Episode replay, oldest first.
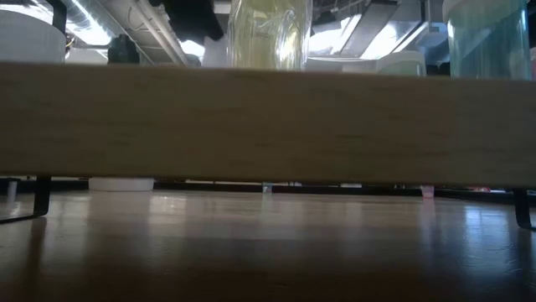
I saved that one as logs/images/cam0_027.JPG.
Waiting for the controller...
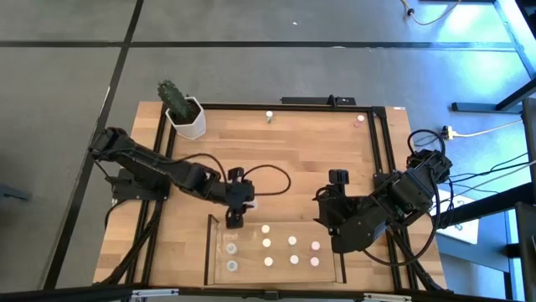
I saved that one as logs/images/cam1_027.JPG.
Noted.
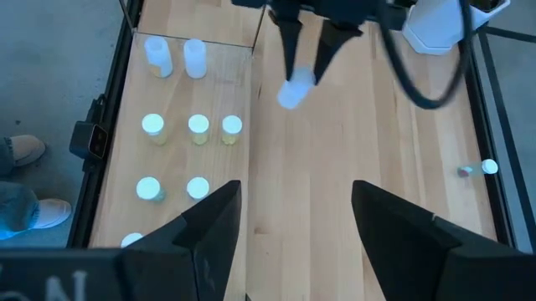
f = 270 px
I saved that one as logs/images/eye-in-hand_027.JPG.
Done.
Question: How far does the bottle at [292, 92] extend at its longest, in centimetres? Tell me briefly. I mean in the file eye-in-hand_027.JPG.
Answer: close to 6.0 cm

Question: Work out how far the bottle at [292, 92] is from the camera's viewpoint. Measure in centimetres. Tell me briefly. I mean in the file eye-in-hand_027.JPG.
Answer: About 33.9 cm.

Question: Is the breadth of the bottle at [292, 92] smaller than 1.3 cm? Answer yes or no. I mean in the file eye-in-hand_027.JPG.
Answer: No

